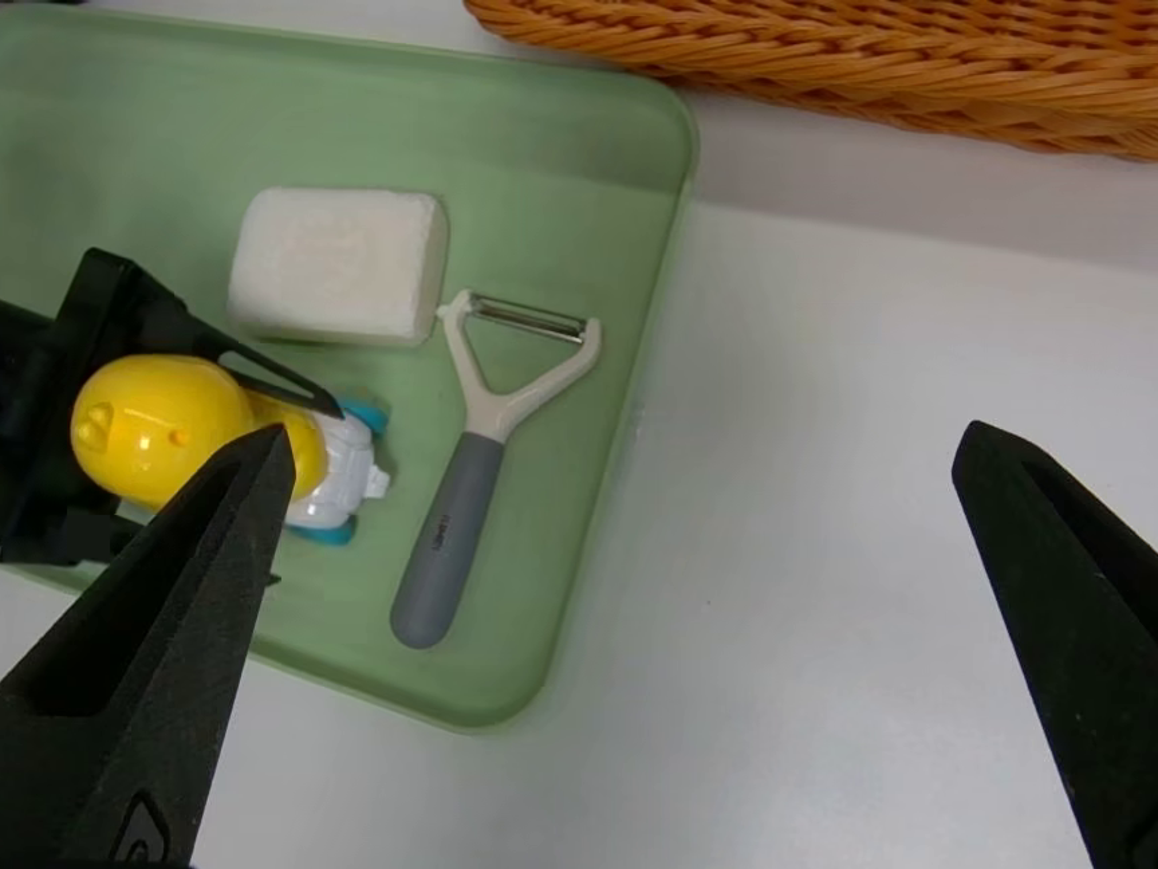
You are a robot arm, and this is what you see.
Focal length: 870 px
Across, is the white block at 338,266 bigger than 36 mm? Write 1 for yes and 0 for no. 1
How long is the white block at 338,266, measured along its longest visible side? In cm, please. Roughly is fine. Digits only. 9
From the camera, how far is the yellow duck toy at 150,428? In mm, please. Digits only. 260
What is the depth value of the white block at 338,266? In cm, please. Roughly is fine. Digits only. 35
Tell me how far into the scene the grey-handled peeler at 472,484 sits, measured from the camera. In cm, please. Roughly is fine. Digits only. 33
